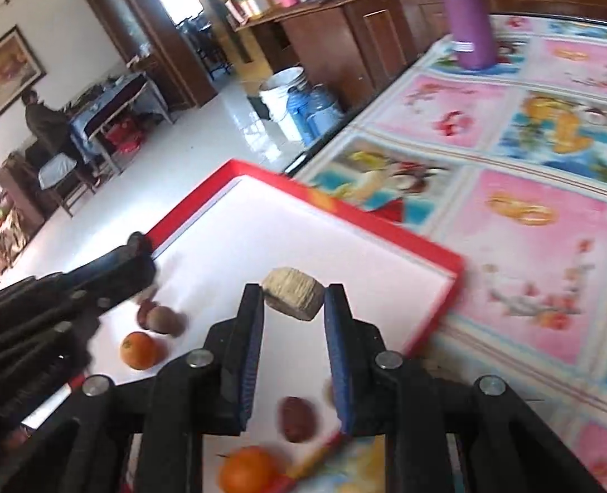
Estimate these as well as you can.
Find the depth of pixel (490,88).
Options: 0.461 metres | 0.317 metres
0.317 metres
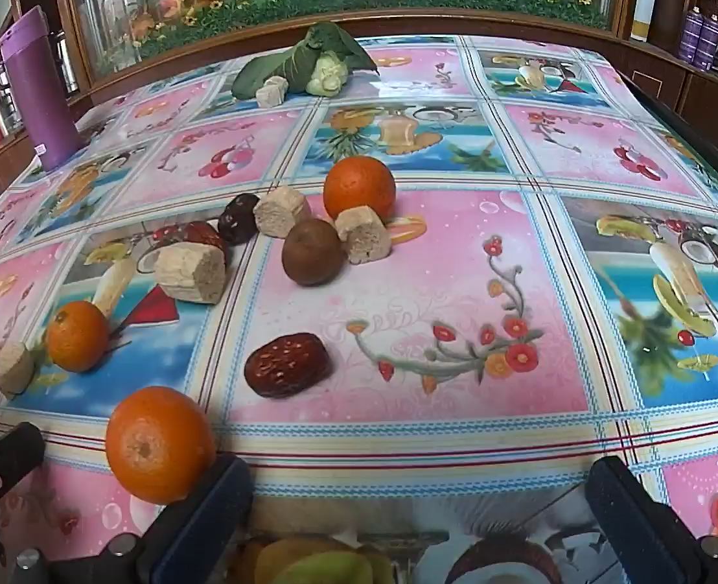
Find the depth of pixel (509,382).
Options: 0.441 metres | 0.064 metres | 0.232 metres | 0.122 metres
0.122 metres
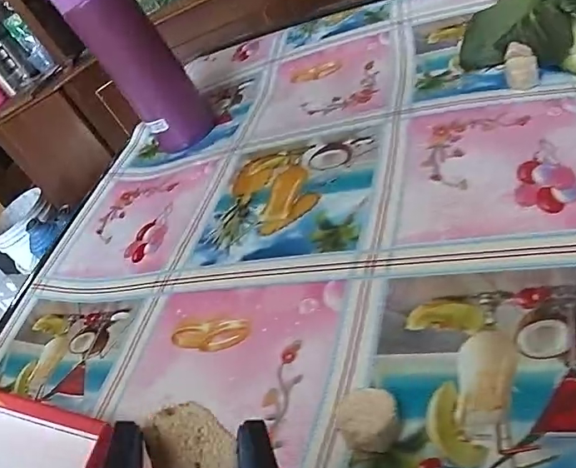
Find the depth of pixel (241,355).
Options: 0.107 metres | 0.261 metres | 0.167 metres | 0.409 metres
0.261 metres
